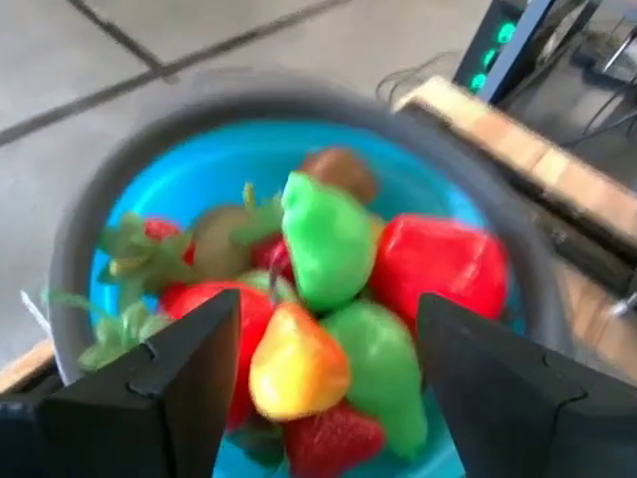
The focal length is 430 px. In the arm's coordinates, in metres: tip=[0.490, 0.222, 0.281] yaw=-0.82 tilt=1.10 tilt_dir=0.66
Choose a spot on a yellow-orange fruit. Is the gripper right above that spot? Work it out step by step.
Yellow-orange fruit: pixel (301, 361)
Where the gripper would land: (313, 356)
Error right in the image ~ -0.003 m
Error up in the image ~ -0.002 m
Image right, in the arm's axes = (cos(yaw), sin(yaw)) = (cos(-0.82), sin(-0.82)) = (0.682, -0.731)
Image up, in the arm's axes = (-sin(yaw), cos(yaw)) = (0.731, 0.682)
Move = error right * image right + error up * image up = -0.003 * (0.682, -0.731) + (-0.002) * (0.731, 0.682) = (-0.004, 0.001) m
New position = tip + move = (0.490, 0.222) + (-0.004, 0.001) = (0.486, 0.223) m
Distance to move = sqrt((-0.004)**2 + 0.001**2) = 0.004 m
Lined up (within 0.02 m)? 0.004 < 0.02, so yes
